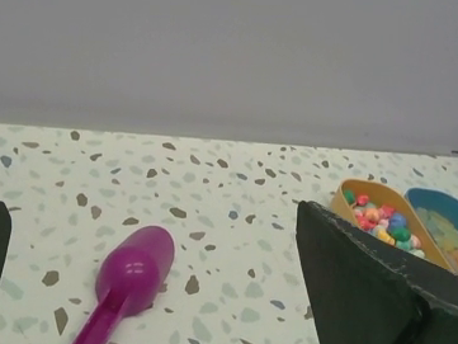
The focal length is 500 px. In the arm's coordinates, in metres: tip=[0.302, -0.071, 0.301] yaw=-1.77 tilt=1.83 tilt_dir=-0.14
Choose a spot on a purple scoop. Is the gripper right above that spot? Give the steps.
Purple scoop: pixel (135, 269)
Where the gripper would land: below the picture
Error right in the picture ≈ 0.035 m
Error up in the picture ≈ 0.195 m
Picture right, in the arm's axes = (cos(yaw), sin(yaw)) = (cos(-1.77), sin(-1.77)) = (-0.198, -0.980)
Picture up, in the arm's axes = (-sin(yaw), cos(yaw)) = (0.980, -0.198)
Move = error right × picture right + error up × picture up = 0.035 × (-0.198, -0.980) + 0.195 × (0.980, -0.198) = (0.184, -0.073) m
Target = tip + move = (0.302, -0.071) + (0.184, -0.073) = (0.486, -0.144) m
Length of the move = √(0.184² + (-0.073)²) = 0.198 m
Lined up (within 0.02 m)? 0.198 ≥ 0.02, so no
